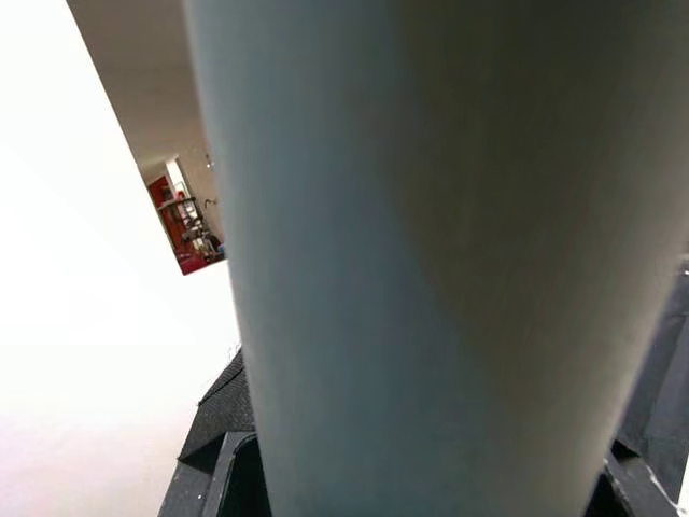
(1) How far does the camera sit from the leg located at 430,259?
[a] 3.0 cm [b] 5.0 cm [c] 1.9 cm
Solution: [b] 5.0 cm
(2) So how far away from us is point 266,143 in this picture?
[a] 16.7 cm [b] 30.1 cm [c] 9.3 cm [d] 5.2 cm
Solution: [d] 5.2 cm
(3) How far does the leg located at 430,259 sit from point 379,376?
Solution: 1.6 cm
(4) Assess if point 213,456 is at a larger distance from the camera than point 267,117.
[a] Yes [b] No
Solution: [a] Yes
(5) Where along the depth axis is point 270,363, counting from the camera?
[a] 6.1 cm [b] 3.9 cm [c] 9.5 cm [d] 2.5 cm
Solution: [a] 6.1 cm
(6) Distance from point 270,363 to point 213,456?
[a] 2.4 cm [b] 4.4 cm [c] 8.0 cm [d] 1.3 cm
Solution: [a] 2.4 cm
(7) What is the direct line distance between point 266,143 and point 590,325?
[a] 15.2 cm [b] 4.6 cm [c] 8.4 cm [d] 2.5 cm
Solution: [b] 4.6 cm
